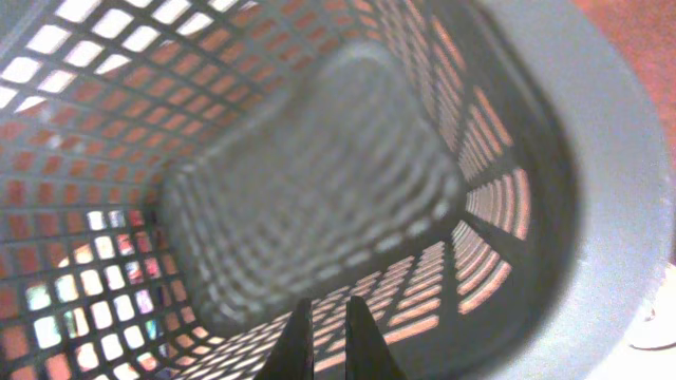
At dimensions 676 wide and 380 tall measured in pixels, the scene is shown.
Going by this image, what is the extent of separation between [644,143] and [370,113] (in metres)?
0.301

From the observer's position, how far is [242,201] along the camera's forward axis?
0.427m

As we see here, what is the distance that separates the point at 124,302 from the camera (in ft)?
1.232

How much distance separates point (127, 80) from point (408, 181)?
28.0cm

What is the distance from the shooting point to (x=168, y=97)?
346 mm

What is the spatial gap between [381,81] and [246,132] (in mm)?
178

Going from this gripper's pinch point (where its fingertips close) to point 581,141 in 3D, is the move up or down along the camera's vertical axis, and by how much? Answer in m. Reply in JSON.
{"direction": "up", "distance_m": 0.047}

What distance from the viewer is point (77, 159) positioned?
1.174 feet

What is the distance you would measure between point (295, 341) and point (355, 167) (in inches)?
12.24

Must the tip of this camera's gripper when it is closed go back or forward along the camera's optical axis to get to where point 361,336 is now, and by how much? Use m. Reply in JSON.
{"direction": "back", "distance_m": 0.024}

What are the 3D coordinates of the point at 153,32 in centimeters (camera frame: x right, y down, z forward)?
(-14.6, -12.6, 27.4)

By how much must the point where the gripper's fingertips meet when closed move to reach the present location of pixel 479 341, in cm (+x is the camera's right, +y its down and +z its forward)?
(4.3, 1.0, 0.6)

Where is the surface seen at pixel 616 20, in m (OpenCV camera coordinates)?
(0.257, -0.154, 0.310)

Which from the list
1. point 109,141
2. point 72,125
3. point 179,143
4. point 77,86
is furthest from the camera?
point 179,143

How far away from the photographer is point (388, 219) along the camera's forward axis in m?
0.356

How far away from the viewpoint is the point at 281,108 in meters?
0.412

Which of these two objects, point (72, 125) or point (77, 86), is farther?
point (72, 125)

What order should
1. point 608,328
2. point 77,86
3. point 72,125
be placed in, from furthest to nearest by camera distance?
point 72,125 → point 77,86 → point 608,328

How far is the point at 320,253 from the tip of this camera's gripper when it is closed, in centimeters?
29.1

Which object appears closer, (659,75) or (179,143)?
(659,75)

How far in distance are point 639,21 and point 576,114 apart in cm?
32.8

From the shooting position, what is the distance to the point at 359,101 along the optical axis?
14.77 inches

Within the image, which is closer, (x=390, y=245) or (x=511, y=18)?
(x=511, y=18)

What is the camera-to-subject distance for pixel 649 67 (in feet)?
0.983

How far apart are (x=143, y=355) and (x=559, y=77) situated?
1.406 ft

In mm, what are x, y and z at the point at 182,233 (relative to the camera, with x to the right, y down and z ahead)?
(-206, 61, 460)

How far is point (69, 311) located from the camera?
12.90 inches
